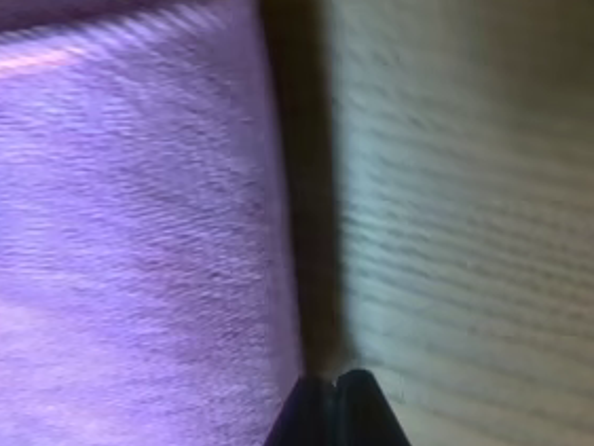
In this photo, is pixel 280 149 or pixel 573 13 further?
pixel 280 149

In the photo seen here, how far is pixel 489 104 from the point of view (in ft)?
0.453

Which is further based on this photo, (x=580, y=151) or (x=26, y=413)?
(x=26, y=413)

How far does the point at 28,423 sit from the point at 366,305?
8.3cm

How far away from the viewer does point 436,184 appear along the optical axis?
148 millimetres

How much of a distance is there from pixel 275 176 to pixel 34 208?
4.8 cm

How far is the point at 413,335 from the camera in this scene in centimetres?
16.5

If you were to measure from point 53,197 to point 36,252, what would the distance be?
1.4 centimetres

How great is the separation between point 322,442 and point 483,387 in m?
0.102

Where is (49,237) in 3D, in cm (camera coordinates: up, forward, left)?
(-0.3, 14.1, 5.0)

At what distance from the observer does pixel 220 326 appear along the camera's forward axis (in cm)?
14.2

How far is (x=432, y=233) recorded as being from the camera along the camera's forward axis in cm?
15.3

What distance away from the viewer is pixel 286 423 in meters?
0.079

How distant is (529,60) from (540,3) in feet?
0.037

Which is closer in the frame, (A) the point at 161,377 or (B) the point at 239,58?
(B) the point at 239,58

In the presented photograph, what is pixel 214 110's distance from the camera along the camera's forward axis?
0.126m

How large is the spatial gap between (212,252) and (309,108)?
0.038 m

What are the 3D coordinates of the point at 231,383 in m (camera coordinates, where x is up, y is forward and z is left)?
(-0.033, 0.147, 0.013)

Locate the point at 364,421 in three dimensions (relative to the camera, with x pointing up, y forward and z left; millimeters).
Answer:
(-22, 79, -8)

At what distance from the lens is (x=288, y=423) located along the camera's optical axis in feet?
0.258

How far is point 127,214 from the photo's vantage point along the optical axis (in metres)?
0.135
